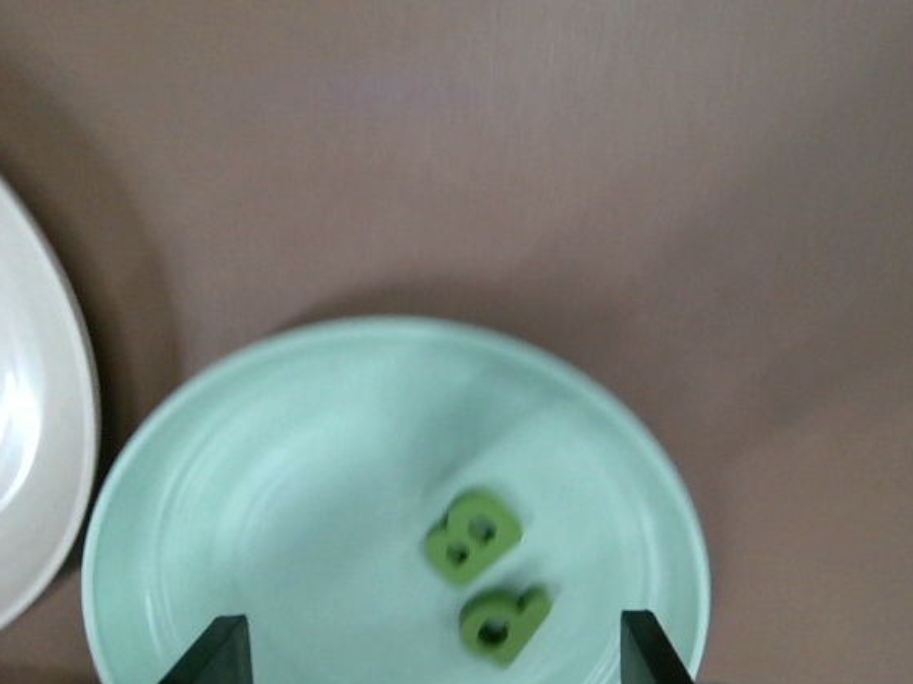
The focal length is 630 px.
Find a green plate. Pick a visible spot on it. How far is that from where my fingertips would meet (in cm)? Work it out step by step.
Where the fingertips would meet: at (437, 621), depth ~ 16.4 cm
Green plate: at (283, 491), depth ~ 21.3 cm
Ahead = object depth - fingertip depth = 21.3 - 16.4 = 4.9 cm
Right of the fingertips ~ -5.5 cm
Down from the fingertips ~ -2.6 cm
Straight-line distance = sqrt(ahead**2 + right**2 + down**2) = sqrt(4.9**2 + (-5.5)**2 + (-2.6)**2) = 7.8 cm
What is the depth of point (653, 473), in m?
0.192
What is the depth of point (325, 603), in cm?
22.5
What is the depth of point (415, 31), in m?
0.178
